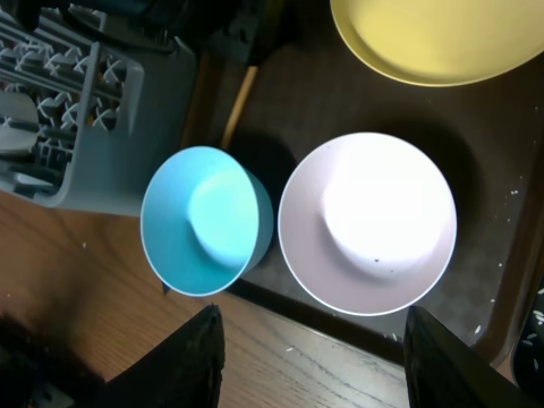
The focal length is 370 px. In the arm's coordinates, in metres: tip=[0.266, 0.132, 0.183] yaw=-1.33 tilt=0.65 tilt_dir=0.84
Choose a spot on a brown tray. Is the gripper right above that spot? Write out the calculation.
Brown tray: at (495, 129)
Going straight down, the gripper lands at: (410, 274)
Offset right in the picture ≈ 0.059 m
Offset up in the picture ≈ 0.101 m
Picture right, in the arm's axes = (cos(yaw), sin(yaw)) = (cos(-1.33), sin(-1.33)) = (0.238, -0.971)
Picture up, in the arm's axes = (-sin(yaw), cos(yaw)) = (0.971, 0.238)
Move = offset right · picture right + offset up · picture up = 0.059 · (0.238, -0.971) + 0.101 · (0.971, 0.238) = (0.112, -0.033) m
Target = tip + move = (0.266, 0.132) + (0.112, -0.033) = (0.378, 0.099) m
Distance to move = √(0.112² + (-0.033)²) = 0.117 m
Lined up (within 0.02 m)? 0.117 ≥ 0.02, so no
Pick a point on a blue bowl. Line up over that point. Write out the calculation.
Blue bowl: at (205, 205)
Going straight down, the gripper lands at: (410, 274)
Offset right in the picture ≈ -0.188 m
Offset up in the picture ≈ 0.055 m
Picture right, in the arm's axes = (cos(yaw), sin(yaw)) = (cos(-1.33), sin(-1.33)) = (0.238, -0.971)
Picture up, in the arm's axes = (-sin(yaw), cos(yaw)) = (0.971, 0.238)
Move = offset right · picture right + offset up · picture up = -0.188 · (0.238, -0.971) + 0.055 · (0.971, 0.238) = (0.009, 0.196) m
Target = tip + move = (0.266, 0.132) + (0.009, 0.196) = (0.275, 0.328) m
Distance to move = √(0.009² + 0.196²) = 0.196 m
Already lined up (within 0.02 m)? 0.196 ≥ 0.02, so no
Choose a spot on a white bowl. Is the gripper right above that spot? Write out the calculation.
White bowl: at (366, 217)
Going straight down, the gripper lands at: (410, 274)
Offset right in the picture ≈ -0.033 m
Offset up in the picture ≈ 0.041 m
Picture right, in the arm's axes = (cos(yaw), sin(yaw)) = (cos(-1.33), sin(-1.33)) = (0.238, -0.971)
Picture up, in the arm's axes = (-sin(yaw), cos(yaw)) = (0.971, 0.238)
Move = offset right · picture right + offset up · picture up = -0.033 · (0.238, -0.971) + 0.041 · (0.971, 0.238) = (0.032, 0.042) m
Target = tip + move = (0.266, 0.132) + (0.032, 0.042) = (0.298, 0.174) m
Distance to move = √(0.032² + 0.042²) = 0.053 m
Lined up (within 0.02 m)? 0.053 ≥ 0.02, so no
